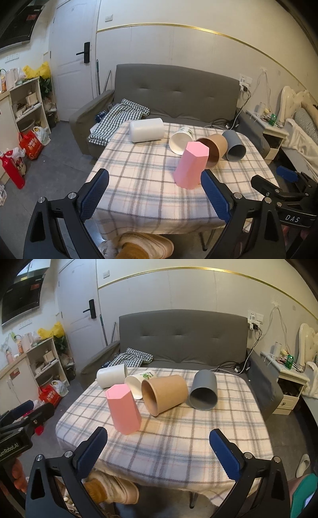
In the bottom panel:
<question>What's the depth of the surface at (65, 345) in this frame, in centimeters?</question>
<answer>137.9</answer>
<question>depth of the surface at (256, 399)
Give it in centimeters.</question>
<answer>58.3</answer>
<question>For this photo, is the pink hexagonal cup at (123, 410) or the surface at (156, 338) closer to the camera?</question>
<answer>pink hexagonal cup at (123, 410)</answer>
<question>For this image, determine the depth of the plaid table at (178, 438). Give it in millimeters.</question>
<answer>237</answer>
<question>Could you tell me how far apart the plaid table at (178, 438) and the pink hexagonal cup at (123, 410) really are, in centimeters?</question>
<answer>12.4</answer>
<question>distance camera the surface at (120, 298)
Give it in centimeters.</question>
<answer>91.4</answer>
